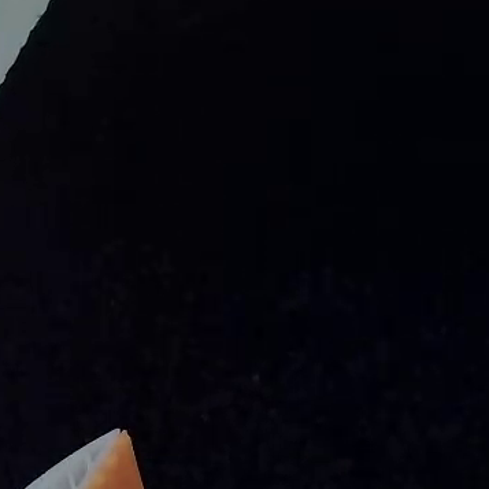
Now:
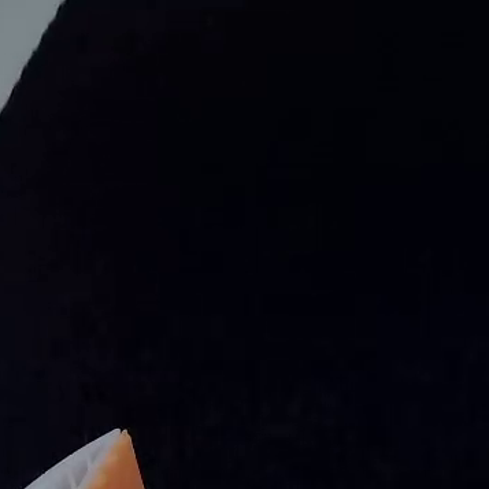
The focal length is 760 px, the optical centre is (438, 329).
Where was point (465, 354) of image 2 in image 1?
out of view
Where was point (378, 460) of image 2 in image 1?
[412, 381]
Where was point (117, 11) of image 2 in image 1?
out of view
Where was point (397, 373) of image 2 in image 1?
[430, 289]
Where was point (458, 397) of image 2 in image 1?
out of view
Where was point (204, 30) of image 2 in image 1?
out of view
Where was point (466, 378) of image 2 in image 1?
out of view
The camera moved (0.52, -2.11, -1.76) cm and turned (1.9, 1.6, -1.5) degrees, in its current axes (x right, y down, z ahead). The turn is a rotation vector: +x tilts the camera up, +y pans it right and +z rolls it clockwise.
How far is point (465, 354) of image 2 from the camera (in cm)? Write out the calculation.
Same point in image 1: out of view, so can't triangulate
Depth by eye ≈ 28.8 cm
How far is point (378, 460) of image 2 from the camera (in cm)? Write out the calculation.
Same point in image 1: (412, 381)
Lens distortion: small
Without the rotation = (412, 381) rotated by (-1.9, -1.6, 1.5) degrees = (389, 405)
Shift in y = 405 − 460 = -55 px
Pixels from centre = 405 − 329 = 76 px
Depth = (focal length × move down − pixels from centre × move ahead) / shift = (760 × (-2.11) − 76 × (-1.76)) / (-55) = (-1603.6 − (-133.76)) / (-55) = -1469.84 / (-55) = 26.7 cm
